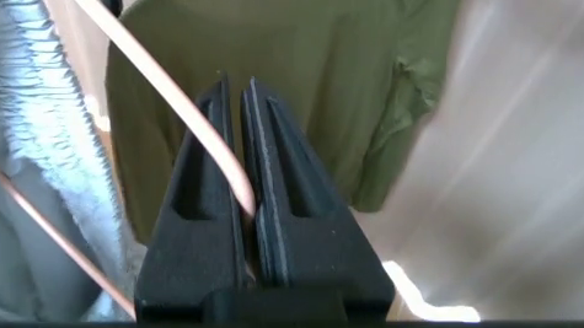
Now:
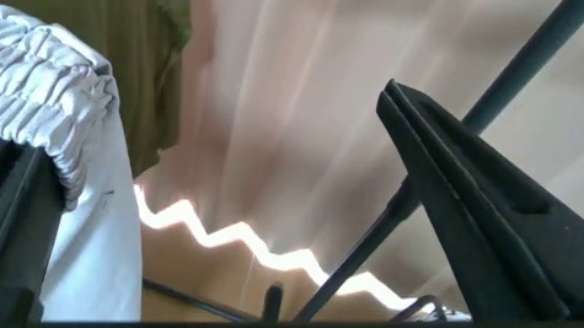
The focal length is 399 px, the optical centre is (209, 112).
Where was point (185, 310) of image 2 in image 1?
out of view
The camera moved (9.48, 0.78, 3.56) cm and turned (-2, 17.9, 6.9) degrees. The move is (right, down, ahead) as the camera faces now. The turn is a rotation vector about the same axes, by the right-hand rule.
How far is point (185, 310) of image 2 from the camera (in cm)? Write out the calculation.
Match in image 1: out of view, so can't triangulate
Estimated depth ≈ 101.9 cm
